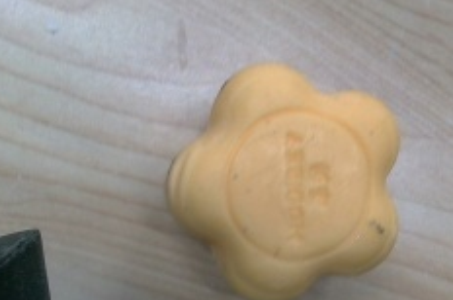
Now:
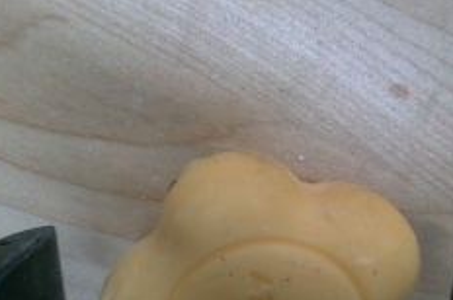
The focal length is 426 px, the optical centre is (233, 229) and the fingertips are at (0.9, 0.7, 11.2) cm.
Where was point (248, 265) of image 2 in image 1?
[285, 127]
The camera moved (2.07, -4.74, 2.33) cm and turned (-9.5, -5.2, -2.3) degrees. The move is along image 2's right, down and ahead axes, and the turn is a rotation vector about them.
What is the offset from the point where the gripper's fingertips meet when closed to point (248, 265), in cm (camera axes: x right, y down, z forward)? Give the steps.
In image 1: (285, 127)
Lens distortion: small
Corrected for the turn = (285, 127) rotated by (9.5, 5.2, 2.3) degrees = (335, 49)
Parallax in y = 49 - 265 = -216 px
Pixels from centre = 49 - 229 = -180 px
Depth = (focal length * move down - pixels from centre * move ahead) / parallax = (426 * (-4.74) - (-180) * 2.33) / (-216) = (-2019.24 - (-419.4)) / (-216) = -1599.84 / (-216) = 7.4 cm
Right of the camera = (x - centre x) * depth / focal length = (248 - 233) * 7.4 / 426 = 0.3 cm
Down from the camera = (y - centre y) * depth / focal length = (265 - 229) * 7.4 / 426 = 0.6 cm
From the fingertips = (right, down, depth) - fingertips = (0.3, 0.6, 7.4) - (0.9, 0.7, 11.2) = (-0.6, -0.1, -3.8) cm
Is that point where the fingertips would close? maybe
